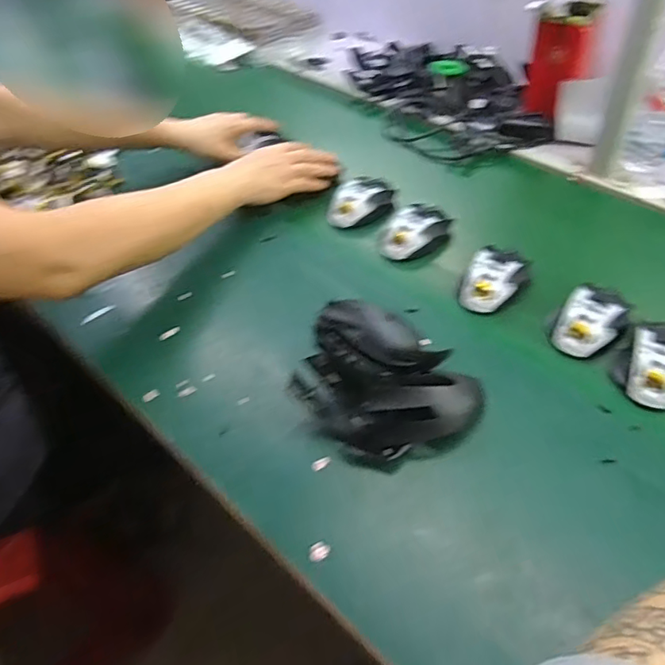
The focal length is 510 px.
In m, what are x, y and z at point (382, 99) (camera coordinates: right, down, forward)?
(0.104, -0.469, 0.989)

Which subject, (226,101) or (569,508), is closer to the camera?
(569,508)

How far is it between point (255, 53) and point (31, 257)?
86.9 cm

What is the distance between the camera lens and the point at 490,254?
615 mm

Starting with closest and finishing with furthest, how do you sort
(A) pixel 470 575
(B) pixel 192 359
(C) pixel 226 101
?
(A) pixel 470 575 → (B) pixel 192 359 → (C) pixel 226 101

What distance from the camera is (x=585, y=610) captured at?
1.243 ft

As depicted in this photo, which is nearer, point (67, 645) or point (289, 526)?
point (289, 526)

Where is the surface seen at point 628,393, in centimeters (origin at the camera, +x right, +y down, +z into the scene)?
(30.7, 6.3, 49.6)

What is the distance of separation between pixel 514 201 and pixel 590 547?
0.60 m

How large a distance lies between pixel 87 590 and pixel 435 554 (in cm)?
81.3

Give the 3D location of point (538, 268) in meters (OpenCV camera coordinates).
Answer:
(0.364, -0.113, 0.852)

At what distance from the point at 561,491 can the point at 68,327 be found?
539 mm

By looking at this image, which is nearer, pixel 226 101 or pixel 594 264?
pixel 594 264

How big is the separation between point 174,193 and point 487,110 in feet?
1.85

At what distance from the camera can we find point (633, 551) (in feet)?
1.31

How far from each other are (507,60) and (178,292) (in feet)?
3.19

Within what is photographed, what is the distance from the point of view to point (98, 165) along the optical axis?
856 millimetres

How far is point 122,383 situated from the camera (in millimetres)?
559

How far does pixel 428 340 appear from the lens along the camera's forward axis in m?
0.56

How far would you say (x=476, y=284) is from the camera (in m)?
0.59

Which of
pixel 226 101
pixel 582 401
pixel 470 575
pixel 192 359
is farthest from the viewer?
pixel 226 101

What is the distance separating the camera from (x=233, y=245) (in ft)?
2.31

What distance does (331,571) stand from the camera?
16.76 inches
